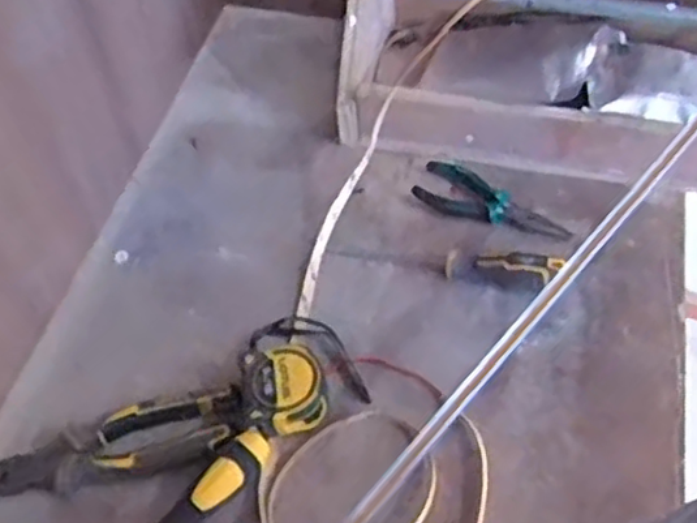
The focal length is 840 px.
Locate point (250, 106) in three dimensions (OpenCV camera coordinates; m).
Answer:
(-0.104, -0.167, 0.912)

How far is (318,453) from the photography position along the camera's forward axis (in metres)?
0.653

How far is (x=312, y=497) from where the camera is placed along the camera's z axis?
2.071ft

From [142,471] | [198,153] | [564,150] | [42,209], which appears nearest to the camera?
[142,471]

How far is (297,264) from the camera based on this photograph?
2.526 ft

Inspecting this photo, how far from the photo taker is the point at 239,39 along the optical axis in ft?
3.134

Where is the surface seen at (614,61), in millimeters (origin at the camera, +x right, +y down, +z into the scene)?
(264, -198, 814)

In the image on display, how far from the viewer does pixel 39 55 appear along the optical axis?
2.205 ft

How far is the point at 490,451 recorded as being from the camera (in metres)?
0.636

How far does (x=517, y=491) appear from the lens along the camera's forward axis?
0.616m

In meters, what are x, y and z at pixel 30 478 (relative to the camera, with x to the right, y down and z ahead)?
(-0.236, 0.161, 0.646)

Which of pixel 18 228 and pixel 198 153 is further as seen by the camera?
pixel 198 153

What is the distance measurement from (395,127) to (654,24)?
269 mm

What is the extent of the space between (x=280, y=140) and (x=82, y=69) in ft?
0.722

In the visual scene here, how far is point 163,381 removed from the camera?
0.709 meters

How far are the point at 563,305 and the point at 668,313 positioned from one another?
0.297ft

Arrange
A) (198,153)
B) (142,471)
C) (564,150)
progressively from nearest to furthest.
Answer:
(142,471)
(564,150)
(198,153)

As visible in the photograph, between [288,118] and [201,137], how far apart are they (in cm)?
9.4

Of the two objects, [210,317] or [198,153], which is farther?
[198,153]

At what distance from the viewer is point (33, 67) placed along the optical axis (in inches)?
26.25

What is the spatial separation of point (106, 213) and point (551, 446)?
0.459m

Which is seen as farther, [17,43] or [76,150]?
[76,150]

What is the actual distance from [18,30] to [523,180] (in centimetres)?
47.1
